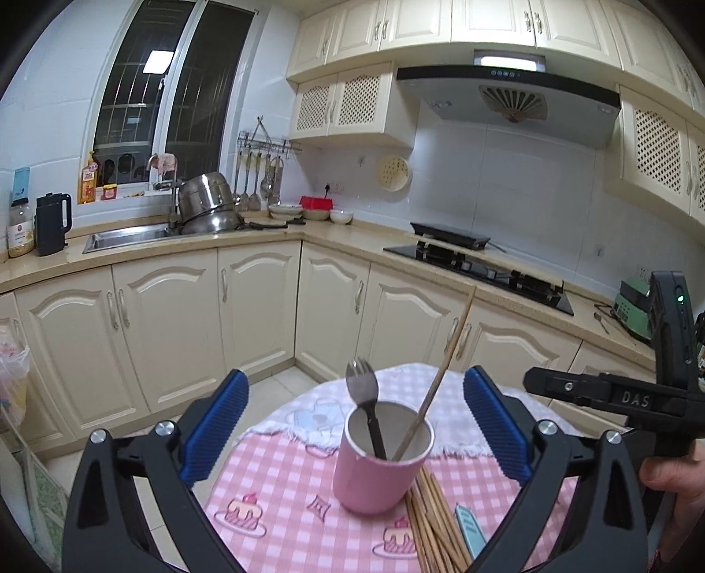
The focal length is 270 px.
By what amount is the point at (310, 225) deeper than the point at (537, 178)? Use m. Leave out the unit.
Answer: 0.49
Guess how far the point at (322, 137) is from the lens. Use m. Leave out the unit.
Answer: 1.42
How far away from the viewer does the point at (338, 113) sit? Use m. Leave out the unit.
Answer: 1.27
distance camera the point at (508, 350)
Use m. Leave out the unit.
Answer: 0.75
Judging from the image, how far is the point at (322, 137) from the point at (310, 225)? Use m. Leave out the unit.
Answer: 0.55
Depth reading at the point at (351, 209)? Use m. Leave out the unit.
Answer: 1.74
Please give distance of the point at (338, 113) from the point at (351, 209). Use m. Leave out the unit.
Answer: 0.65
